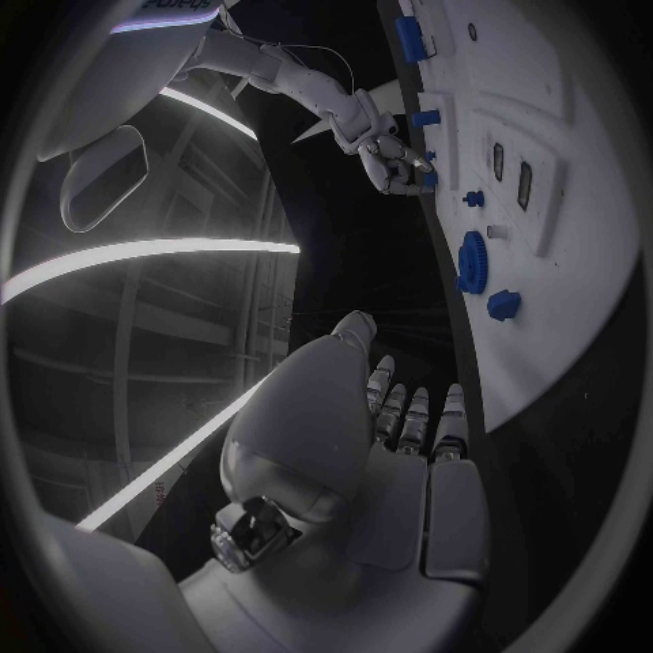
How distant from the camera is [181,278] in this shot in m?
1.724

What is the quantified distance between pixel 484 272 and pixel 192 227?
2.875 metres

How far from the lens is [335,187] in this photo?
1.306m

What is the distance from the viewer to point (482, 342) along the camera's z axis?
0.159 metres

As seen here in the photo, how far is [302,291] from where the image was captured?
5.059ft

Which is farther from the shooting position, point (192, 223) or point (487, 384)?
point (192, 223)

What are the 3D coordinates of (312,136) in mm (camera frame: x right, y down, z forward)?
(-130, -1145, 1106)

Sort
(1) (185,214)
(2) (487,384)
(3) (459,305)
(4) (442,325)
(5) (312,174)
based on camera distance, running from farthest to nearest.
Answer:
(1) (185,214) > (5) (312,174) > (4) (442,325) > (3) (459,305) > (2) (487,384)

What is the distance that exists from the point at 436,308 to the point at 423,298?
3.65 inches

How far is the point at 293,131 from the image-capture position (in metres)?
1.117

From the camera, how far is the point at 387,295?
1085 mm

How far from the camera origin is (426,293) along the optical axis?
933 millimetres

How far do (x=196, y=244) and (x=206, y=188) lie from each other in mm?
1524

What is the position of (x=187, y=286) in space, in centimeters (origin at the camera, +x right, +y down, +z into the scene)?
(-166.8, -39.7, 178.7)

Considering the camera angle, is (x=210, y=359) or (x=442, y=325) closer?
(x=442, y=325)

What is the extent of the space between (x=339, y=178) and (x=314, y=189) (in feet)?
0.735

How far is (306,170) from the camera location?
1.290 meters
